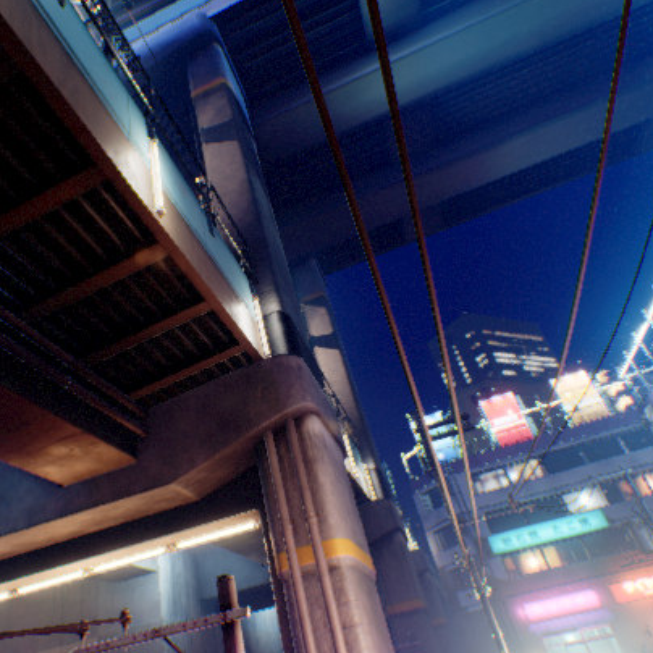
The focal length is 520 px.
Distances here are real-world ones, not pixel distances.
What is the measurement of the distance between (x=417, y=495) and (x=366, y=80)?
3222 centimetres

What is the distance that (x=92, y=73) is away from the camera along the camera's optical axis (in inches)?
294

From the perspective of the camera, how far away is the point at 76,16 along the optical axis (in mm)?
7653

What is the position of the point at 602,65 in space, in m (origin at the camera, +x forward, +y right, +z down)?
(28.75, 13.41, -12.89)

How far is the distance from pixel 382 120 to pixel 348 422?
14.4 meters

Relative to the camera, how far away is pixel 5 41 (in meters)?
5.58

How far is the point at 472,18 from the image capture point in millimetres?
23434

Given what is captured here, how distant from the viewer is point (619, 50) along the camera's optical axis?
12.6 ft

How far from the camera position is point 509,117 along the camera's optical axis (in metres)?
29.4

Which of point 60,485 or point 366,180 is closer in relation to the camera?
point 60,485

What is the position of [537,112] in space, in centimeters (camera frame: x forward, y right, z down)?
(2902, 1053, -1088)

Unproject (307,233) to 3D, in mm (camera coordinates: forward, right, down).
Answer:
(30202, -1287, -5252)

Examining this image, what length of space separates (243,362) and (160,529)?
4525 mm

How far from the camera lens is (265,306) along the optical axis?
1348 cm

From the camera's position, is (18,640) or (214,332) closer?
(214,332)

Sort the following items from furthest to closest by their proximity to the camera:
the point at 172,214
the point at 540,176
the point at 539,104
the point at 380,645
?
the point at 540,176
the point at 539,104
the point at 380,645
the point at 172,214

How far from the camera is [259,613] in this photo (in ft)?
94.6

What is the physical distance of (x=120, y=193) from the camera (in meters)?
7.52

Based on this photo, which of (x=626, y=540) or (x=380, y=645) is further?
(x=626, y=540)

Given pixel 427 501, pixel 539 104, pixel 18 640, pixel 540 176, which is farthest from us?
pixel 427 501

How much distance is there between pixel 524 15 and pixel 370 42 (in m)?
6.26

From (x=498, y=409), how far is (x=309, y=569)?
38.3m

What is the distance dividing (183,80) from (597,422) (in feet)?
121
